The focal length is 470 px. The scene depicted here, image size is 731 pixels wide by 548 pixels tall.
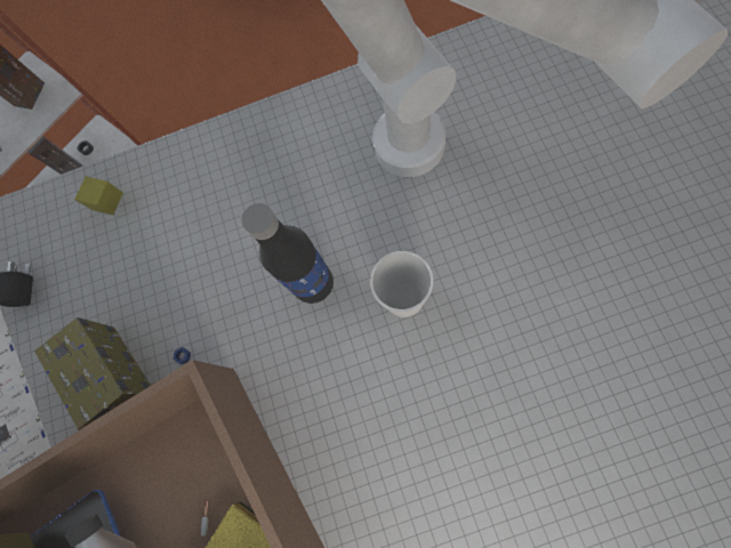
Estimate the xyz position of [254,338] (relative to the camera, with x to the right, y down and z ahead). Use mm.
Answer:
(-152, 88, 640)

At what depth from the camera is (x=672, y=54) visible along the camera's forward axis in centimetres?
37.1

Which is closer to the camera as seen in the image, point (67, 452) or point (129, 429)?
point (67, 452)

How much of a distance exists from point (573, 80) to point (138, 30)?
1.753m

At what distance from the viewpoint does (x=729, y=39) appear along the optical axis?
683 mm

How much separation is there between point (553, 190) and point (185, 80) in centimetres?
152.8

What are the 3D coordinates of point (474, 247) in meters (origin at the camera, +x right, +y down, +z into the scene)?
(0.149, -0.037, 0.641)

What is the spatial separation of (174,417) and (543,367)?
48.2 cm

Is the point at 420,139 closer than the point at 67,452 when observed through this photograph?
No

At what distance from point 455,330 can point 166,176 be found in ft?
1.625

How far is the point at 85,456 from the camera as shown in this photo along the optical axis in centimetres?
56.4

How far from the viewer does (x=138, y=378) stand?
24.46 inches

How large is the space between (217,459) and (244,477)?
0.142 m

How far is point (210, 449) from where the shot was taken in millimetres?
603

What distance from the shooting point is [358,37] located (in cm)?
42.6

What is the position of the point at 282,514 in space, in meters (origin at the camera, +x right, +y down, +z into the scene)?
(-0.088, 0.257, 0.501)

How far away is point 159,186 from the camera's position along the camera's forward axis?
724 millimetres

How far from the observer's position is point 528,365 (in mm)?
590

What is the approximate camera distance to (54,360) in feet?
1.911

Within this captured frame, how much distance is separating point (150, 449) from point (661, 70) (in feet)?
2.271
